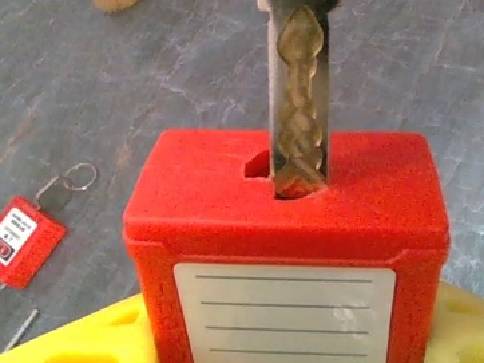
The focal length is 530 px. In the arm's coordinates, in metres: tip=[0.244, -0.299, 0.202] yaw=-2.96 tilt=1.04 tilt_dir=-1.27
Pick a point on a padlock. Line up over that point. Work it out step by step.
Padlock: pixel (286, 256)
Where the gripper would land: (297, 316)
Gap right in the picture ≈ 0.007 m, after correcting for the viewing angle (in raw pixels, the point is left of the landing spot)
Gap up in the picture ≈ -0.001 m
Picture right, in the arm's axes = (cos(yaw), sin(yaw)) = (cos(-2.96), sin(-2.96)) = (-0.984, -0.181)
Picture up, in the arm's axes = (-sin(yaw), cos(yaw)) = (0.181, -0.984)
Move = gap right × picture right + gap up × picture up = 0.007 × (-0.984, -0.181) + (-0.001) × (0.181, -0.984) = (-0.007, 0.000) m
New position = tip + move = (0.244, -0.299) + (-0.007, 0.000) = (0.237, -0.299) m
Distance to move = √((-0.007)² + 0.000²) = 0.007 m
Already lined up (within 0.02 m)? 0.007 < 0.02, so yes
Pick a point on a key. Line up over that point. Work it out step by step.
Key: pixel (300, 86)
Where the gripper would land: (297, 316)
Gap right in the picture ≈ 0.011 m
Gap up in the picture ≈ 0.015 m
Picture right, in the arm's axes = (cos(yaw), sin(yaw)) = (cos(-2.96), sin(-2.96)) = (-0.984, -0.181)
Picture up, in the arm's axes = (-sin(yaw), cos(yaw)) = (0.181, -0.984)
Move = gap right × picture right + gap up × picture up = 0.011 × (-0.984, -0.181) + 0.015 × (0.181, -0.984) = (-0.008, -0.017) m
New position = tip + move = (0.244, -0.299) + (-0.008, -0.017) = (0.236, -0.316) m
Distance to move = √((-0.008)² + (-0.017)²) = 0.019 m
Already lined up (within 0.02 m)? 0.019 < 0.02, so yes
